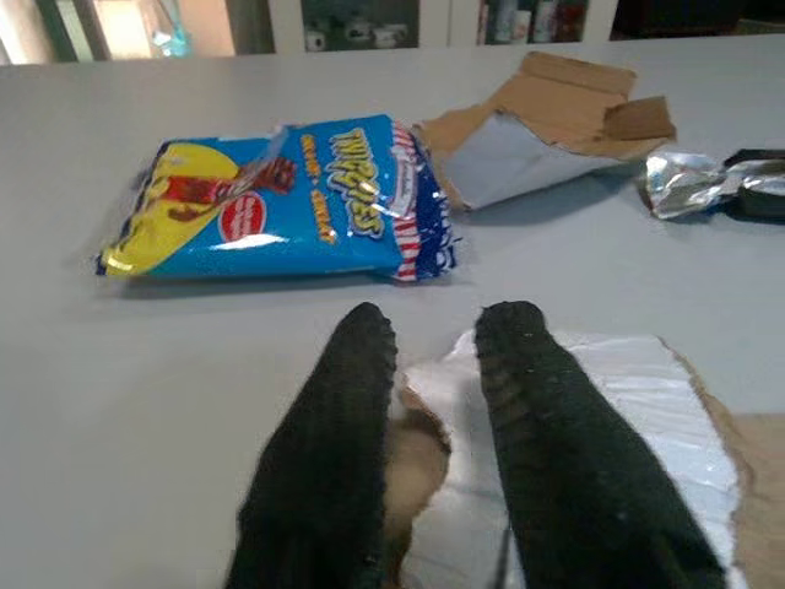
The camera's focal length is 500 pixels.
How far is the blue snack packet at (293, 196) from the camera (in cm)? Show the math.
Real size ≈ 14.0 cm
Edges: (139, 194), (446, 199)
Size in pixels = √((446 − 139)² + (199 − 194)²) = 307 px
Distance = focal length × real size ÷ size in pixels = 500 × 14.0 ÷ 307 = 22.8 cm
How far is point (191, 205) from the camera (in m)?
0.212
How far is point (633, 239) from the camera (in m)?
0.241
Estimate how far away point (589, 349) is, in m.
0.159
